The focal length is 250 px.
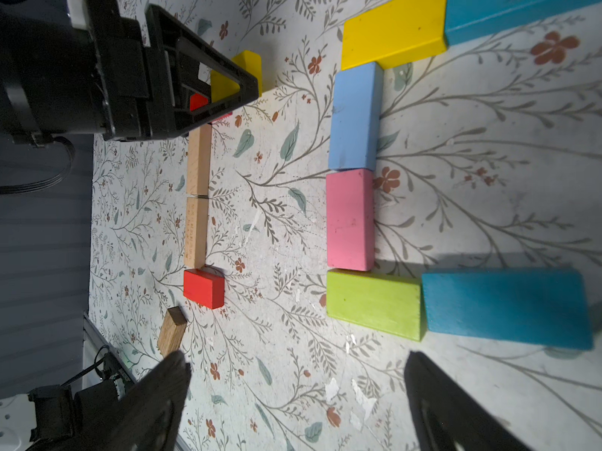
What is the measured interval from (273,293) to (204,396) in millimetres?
171

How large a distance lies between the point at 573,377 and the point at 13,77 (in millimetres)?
285

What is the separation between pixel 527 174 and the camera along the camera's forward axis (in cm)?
12.4

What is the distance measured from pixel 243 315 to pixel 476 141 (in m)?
0.231

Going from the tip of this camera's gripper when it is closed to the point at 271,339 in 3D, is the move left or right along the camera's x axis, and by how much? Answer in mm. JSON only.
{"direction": "left", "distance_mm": 27}

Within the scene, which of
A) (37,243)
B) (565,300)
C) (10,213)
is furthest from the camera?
(37,243)

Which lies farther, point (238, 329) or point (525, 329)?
point (238, 329)

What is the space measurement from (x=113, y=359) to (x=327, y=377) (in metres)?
0.499

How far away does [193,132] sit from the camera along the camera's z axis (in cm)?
28.4

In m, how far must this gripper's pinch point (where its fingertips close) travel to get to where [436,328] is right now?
0.082

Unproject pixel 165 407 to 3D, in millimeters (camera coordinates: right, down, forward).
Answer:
(-43, 54, 81)

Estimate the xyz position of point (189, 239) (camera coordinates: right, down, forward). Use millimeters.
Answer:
(-129, 15, 291)

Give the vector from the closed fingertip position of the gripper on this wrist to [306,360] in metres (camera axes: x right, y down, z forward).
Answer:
(0.004, 0.054, 0.112)

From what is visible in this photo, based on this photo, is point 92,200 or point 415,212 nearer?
point 415,212

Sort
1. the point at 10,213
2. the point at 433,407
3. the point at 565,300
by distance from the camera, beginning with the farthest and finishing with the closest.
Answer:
the point at 10,213
the point at 565,300
the point at 433,407

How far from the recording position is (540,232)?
12.1 centimetres

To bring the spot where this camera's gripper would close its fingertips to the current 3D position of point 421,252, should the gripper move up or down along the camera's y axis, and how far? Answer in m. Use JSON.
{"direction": "up", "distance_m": 0.034}

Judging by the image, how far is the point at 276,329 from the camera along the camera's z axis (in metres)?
0.228

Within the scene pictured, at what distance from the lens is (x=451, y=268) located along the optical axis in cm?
14.4

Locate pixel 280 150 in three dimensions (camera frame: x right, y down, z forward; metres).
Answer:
(-0.019, -0.062, 0.223)

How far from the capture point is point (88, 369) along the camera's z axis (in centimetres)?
44.6

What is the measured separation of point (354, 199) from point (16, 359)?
0.824 m

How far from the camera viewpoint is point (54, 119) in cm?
13.3

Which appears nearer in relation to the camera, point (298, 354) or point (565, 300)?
point (565, 300)

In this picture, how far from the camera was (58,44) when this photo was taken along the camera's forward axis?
12.2cm

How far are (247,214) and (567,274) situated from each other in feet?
0.725

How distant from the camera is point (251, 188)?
247mm
